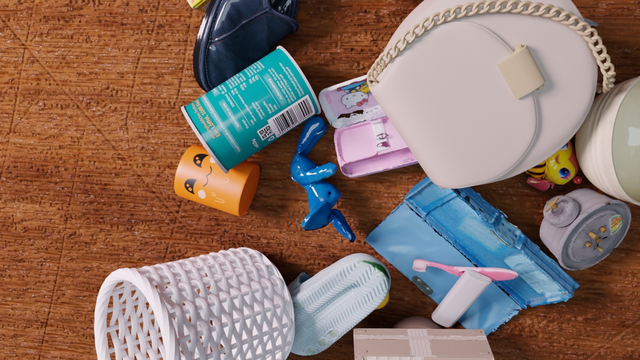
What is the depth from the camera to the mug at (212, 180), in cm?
65.4
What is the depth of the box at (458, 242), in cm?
63.0
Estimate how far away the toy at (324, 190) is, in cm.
61.7
